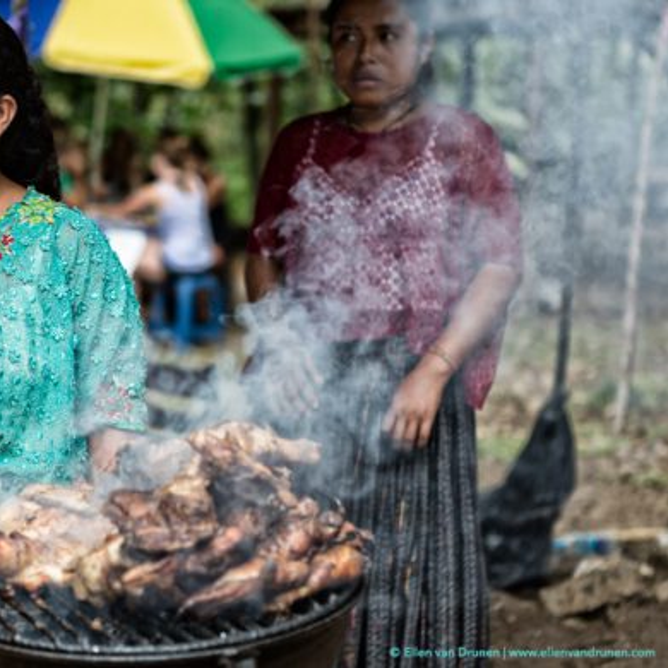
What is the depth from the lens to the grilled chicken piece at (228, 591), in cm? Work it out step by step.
Opposite edges: (180, 610), (276, 565)
Real size across the view ≈ 18.5 cm
Size in pixels = √((276 − 180)² + (610 − 565)²) = 106 px
Focal length ≈ 1220 px
Distance from the camera = focal length × real size ÷ size in pixels = 1220 × 18.5 ÷ 106 = 212.9 cm
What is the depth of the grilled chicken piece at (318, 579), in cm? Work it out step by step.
Opposite edges: (268, 604), (365, 558)
Real size across the view ≈ 19.9 cm
Size in pixels = √((365 − 268)² + (604 − 558)²) = 107 px
Distance from the camera = focal length × real size ÷ size in pixels = 1220 × 19.9 ÷ 107 = 226.9 cm
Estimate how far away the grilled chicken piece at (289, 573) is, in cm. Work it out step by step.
Opposite edges: (272, 575), (307, 575)
Real size across the view ≈ 6.5 cm
Size in pixels = 307 − 272 = 35 px
Distance from the camera = focal length × real size ÷ size in pixels = 1220 × 6.5 ÷ 35 = 226.6 cm
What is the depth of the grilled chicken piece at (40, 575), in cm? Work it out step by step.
Opposite edges: (8, 579), (72, 575)
Real size across the view ≈ 11.7 cm
Size in pixels = √((72 − 8)² + (579 − 575)²) = 64 px
Distance from the camera = focal length × real size ÷ size in pixels = 1220 × 11.7 ÷ 64 = 223.0 cm
